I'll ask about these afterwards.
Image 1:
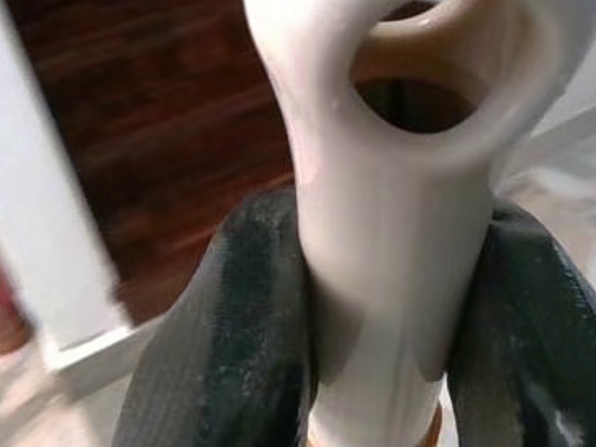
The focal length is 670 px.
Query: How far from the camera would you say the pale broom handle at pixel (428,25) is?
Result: It's 0.066 m away.
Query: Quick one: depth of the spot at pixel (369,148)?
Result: Maybe 0.061 m.
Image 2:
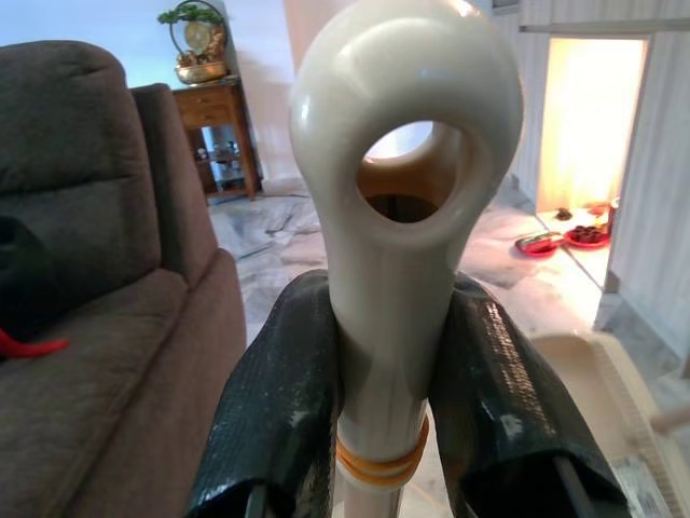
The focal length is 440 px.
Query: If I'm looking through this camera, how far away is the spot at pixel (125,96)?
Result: About 0.788 m from the camera.
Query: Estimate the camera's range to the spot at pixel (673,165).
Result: Depth: 1.029 m.
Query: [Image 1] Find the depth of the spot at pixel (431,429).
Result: It's roughly 0.104 m from the lens.
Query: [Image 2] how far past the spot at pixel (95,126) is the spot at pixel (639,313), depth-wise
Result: About 0.456 m.
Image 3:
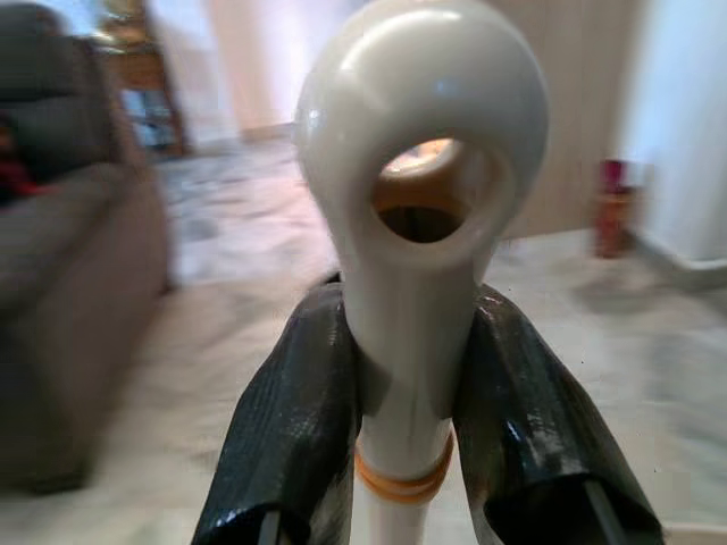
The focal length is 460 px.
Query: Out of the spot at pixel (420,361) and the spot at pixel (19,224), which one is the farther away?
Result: The spot at pixel (19,224) is farther.
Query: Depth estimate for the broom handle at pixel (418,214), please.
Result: Looks like 0.065 m.
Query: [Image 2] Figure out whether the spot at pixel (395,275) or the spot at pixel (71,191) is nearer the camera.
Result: The spot at pixel (395,275) is in front.
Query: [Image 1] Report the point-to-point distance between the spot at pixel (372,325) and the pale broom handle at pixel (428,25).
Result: Around 0.034 m.
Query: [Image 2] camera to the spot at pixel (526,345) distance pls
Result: Looks like 0.065 m.
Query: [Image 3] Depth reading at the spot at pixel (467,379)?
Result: It's about 0.075 m away.
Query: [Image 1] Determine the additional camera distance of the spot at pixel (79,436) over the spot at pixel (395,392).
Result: It's 0.983 m farther away.
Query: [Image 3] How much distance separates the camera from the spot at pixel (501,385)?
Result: It's 0.065 m away.
